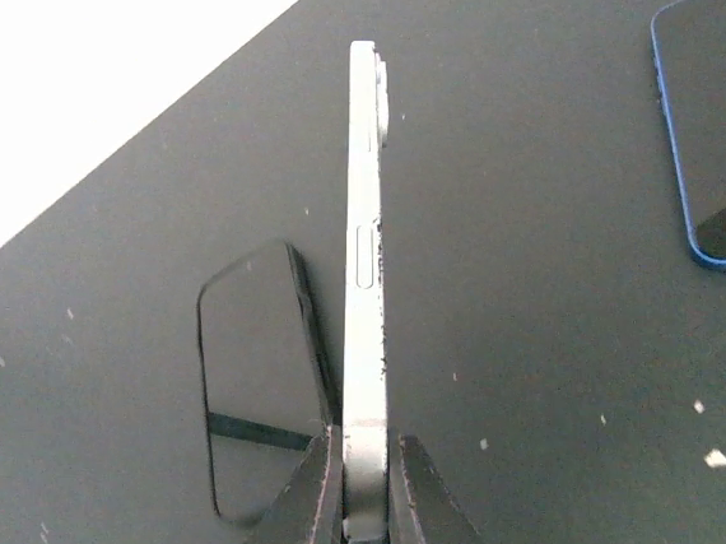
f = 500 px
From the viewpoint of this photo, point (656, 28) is 254mm away.
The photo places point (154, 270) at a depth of 378mm.
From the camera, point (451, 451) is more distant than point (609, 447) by 27mm.
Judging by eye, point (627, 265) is 210mm from the camera.
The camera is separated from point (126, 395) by 325mm.
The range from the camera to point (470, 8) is 342mm.
